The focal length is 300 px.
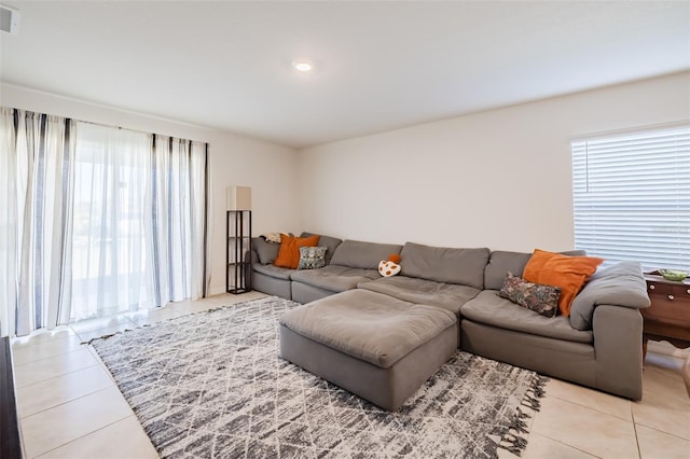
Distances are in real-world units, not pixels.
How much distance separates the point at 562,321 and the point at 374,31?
2470mm

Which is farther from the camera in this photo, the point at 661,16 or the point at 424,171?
the point at 424,171

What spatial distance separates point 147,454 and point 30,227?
2712 mm

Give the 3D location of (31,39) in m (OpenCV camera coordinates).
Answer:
(-2.12, -1.29, 2.01)

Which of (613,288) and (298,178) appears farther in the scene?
(298,178)

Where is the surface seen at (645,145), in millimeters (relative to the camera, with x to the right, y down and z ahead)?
(2656, -739, 2627)

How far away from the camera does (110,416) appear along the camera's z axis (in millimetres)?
1793

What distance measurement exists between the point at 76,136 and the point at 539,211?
4.95 meters

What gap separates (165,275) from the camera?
3.85m

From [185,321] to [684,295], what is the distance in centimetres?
436

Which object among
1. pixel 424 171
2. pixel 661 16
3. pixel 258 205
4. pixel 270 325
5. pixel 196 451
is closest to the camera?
pixel 196 451

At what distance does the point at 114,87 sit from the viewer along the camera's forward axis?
111 inches

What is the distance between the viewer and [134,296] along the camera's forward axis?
141 inches

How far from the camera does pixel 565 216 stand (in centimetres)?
296

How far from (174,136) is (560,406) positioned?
4722mm

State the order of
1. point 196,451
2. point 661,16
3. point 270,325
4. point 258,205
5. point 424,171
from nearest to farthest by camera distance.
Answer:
point 196,451 < point 661,16 < point 270,325 < point 424,171 < point 258,205

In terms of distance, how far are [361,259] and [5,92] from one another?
4059 millimetres

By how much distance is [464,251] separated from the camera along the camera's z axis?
11.4 feet

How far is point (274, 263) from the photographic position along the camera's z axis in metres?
4.56

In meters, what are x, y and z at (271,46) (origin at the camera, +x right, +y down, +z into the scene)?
(-0.52, -1.30, 2.11)

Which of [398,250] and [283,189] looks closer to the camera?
[398,250]

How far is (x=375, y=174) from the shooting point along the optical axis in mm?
4480

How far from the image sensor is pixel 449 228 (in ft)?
12.3
